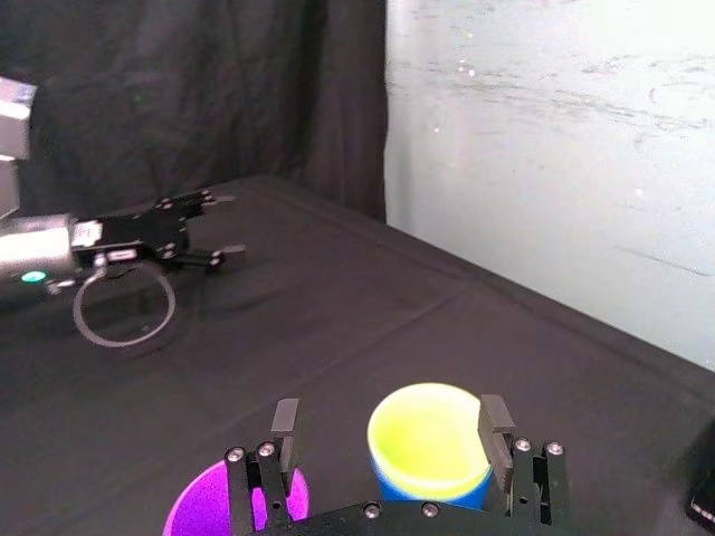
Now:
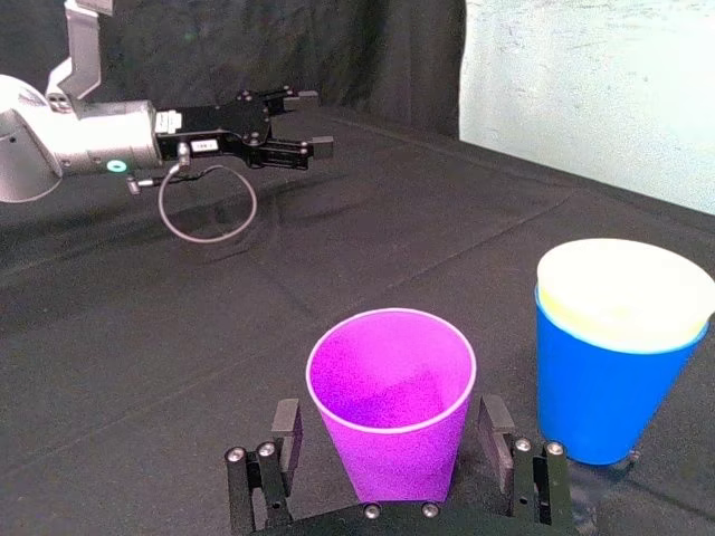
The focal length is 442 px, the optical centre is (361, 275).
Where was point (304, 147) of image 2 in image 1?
[216, 257]
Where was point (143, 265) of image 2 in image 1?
[60, 362]
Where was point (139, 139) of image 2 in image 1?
[56, 251]
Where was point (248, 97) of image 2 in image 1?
[167, 205]
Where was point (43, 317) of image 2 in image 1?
out of view
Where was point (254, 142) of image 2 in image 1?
[168, 254]
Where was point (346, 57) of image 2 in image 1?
[281, 132]
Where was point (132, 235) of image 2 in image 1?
[53, 326]
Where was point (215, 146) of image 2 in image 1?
[132, 255]
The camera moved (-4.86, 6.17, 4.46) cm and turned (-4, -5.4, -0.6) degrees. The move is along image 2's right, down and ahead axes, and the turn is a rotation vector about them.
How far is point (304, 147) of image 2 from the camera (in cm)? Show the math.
Match in image 1: (216, 257)
Lens distortion: small
Corrected for the turn = (216, 257) rotated by (4, 5.4, 0.6) degrees = (261, 226)
Disparity in y = 226 - 147 = 79 px
Pixels from centre = 226 - 275 = -49 px
Depth = (focal length * move down - pixels from centre * move ahead) / disparity = (442 * 6.17 - (-49) * 4.46) / 79 = (2727.14 - (-218.54)) / 79 = 2945.68 / 79 = 37.3 cm
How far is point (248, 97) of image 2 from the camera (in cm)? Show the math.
Match in image 1: (167, 205)
Lens distortion: small
Corrected for the turn = (167, 205) rotated by (4, 5.4, 0.6) degrees = (214, 174)
Disparity in y = 174 - 97 = 77 px
Pixels from centre = 174 - 275 = -101 px
Depth = (focal length * move down - pixels from centre * move ahead) / disparity = (442 * 6.17 - (-101) * 4.46) / 77 = (2727.14 - (-450.46)) / 77 = 3177.6 / 77 = 41.3 cm
